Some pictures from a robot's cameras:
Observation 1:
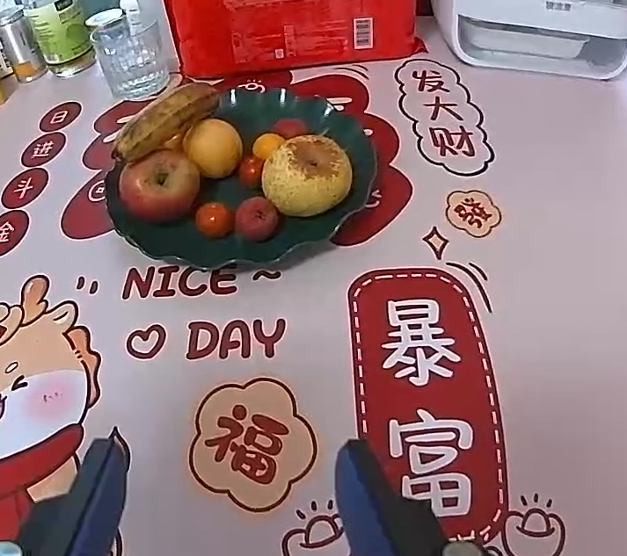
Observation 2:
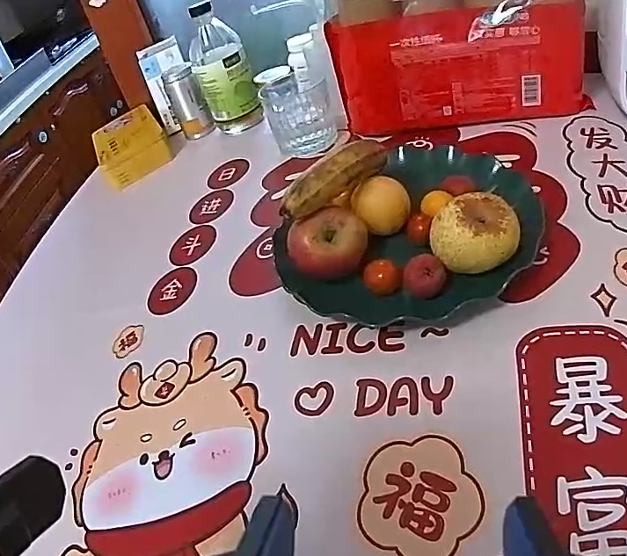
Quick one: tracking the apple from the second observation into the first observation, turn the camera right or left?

Left

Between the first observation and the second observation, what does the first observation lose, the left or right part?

Left

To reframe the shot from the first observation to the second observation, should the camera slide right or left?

Left

